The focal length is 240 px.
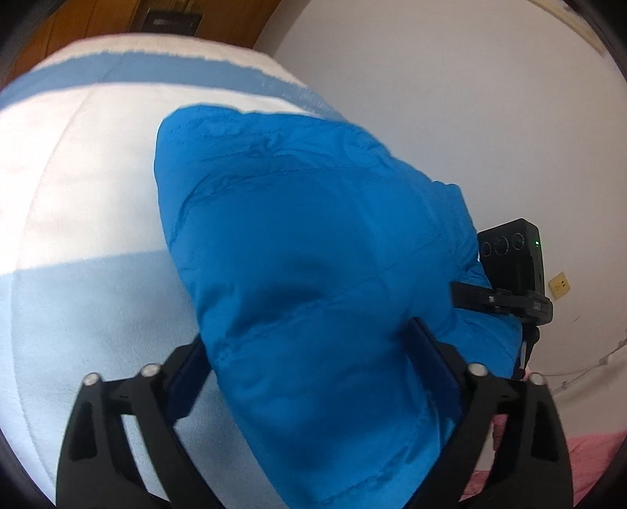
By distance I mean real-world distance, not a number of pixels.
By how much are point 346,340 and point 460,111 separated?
1.101 m

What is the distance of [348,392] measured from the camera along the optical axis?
0.080m

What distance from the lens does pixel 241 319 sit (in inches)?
3.21

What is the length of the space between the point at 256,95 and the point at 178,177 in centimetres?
37.0

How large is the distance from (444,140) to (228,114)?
1.009m

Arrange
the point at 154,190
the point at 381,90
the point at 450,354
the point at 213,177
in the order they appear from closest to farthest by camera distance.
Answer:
the point at 450,354
the point at 213,177
the point at 154,190
the point at 381,90

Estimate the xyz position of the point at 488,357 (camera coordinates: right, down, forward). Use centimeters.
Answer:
(10.6, 6.1, 10.6)

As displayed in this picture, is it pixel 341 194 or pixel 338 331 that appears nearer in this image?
pixel 338 331

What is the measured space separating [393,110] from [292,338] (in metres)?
1.231

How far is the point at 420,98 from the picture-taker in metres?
0.852

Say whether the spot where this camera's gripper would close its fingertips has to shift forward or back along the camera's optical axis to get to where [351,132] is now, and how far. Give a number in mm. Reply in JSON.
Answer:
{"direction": "forward", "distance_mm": 34}

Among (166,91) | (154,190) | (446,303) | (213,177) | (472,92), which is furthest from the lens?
(472,92)

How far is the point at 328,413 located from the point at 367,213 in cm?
9.7

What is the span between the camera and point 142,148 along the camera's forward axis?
0.164 m

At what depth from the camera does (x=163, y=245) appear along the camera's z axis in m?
0.131

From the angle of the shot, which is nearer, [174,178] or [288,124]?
[174,178]

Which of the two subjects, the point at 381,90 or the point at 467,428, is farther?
the point at 381,90

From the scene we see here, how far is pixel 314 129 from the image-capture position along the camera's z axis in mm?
159

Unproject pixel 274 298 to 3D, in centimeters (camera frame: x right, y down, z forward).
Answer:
(-1.4, 1.6, 8.7)

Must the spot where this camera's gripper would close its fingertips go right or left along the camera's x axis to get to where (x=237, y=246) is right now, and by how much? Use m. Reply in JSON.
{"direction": "left", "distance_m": 0.029}

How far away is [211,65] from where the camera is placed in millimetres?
400

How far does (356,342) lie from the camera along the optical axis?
0.299ft

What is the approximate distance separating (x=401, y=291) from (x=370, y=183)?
0.065 meters

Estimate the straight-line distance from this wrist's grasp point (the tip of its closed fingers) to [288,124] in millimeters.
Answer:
135

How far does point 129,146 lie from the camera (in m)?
0.157

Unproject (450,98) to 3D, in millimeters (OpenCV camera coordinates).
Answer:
(602, -686, 746)

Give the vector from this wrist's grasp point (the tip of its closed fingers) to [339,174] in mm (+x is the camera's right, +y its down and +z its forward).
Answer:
(16, -82, 1)
